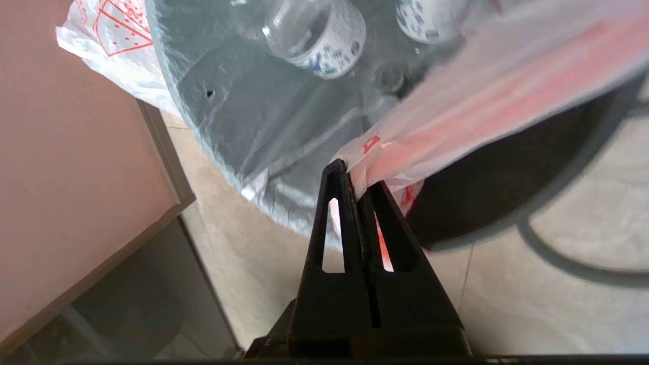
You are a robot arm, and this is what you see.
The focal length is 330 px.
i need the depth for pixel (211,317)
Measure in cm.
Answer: Roughly 113.5 centimetres from the viewpoint.
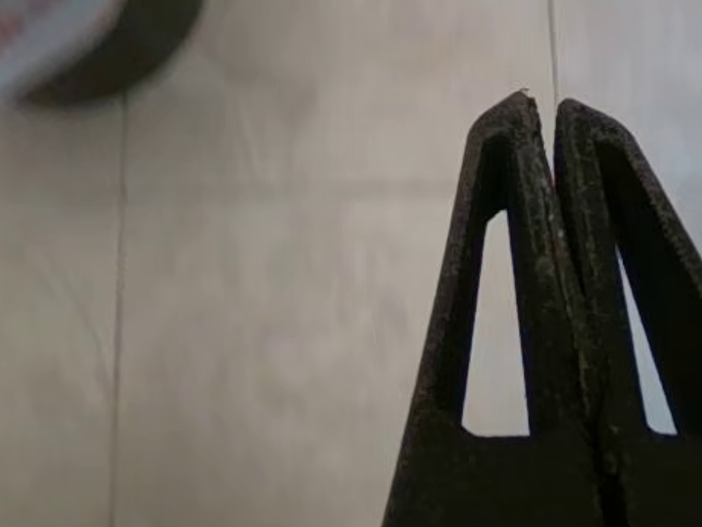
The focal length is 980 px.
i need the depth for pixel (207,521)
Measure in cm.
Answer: Roughly 68.2 centimetres from the viewpoint.
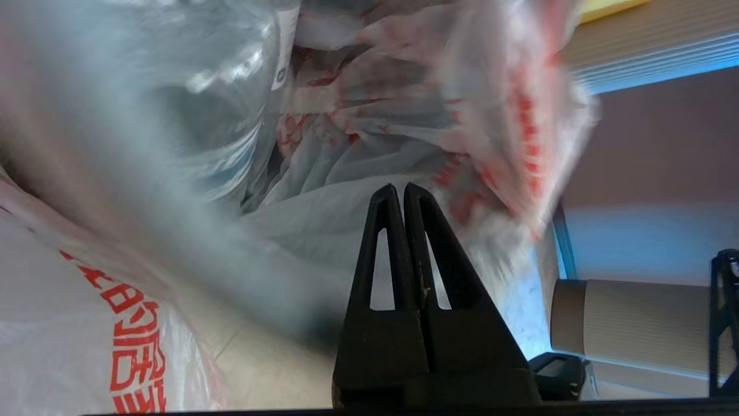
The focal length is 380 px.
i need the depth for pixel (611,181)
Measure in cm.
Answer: Roughly 115.3 centimetres from the viewpoint.
